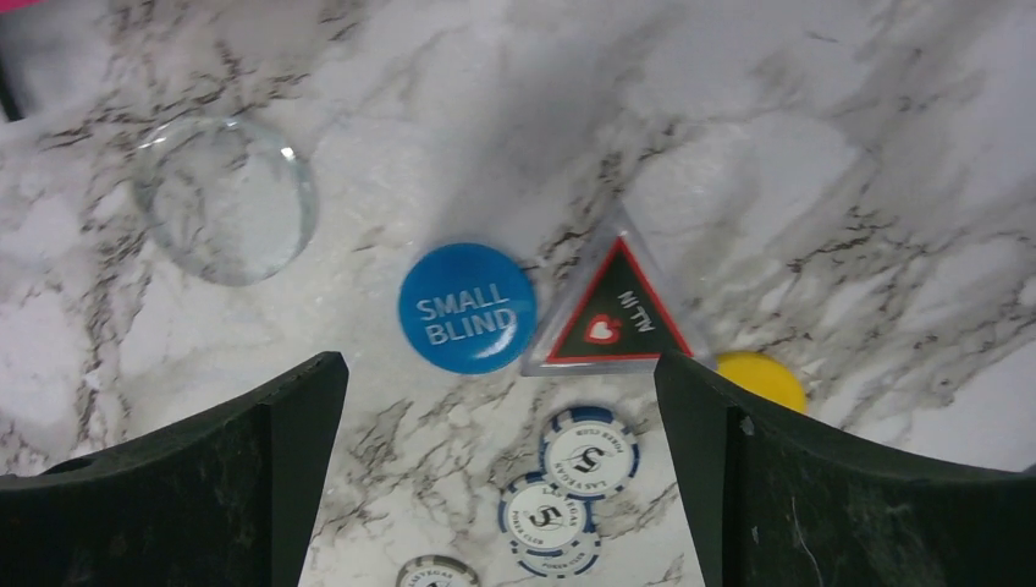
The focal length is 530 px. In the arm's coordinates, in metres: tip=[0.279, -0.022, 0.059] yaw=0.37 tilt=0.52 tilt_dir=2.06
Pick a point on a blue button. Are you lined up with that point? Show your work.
Blue button: pixel (466, 294)
Going straight down, the gripper lands at: (514, 308)
Error right in the picture ~ -0.017 m
Error up in the picture ~ 0.006 m
Picture right, in the arm's axes = (cos(yaw), sin(yaw)) = (cos(0.37), sin(0.37)) = (0.932, 0.362)
Picture up, in the arm's axes = (-sin(yaw), cos(yaw)) = (-0.362, 0.932)
Move = error right * picture right + error up * picture up = -0.017 * (0.932, 0.362) + 0.006 * (-0.362, 0.932) = (-0.018, -0.001) m
Target = tip + move = (0.279, -0.022) + (-0.018, -0.001) = (0.261, -0.023) m
Distance to move = sqrt((-0.018)**2 + (-0.001)**2) = 0.018 m
Lined up (within 0.02 m)? 0.018 < 0.02, so yes
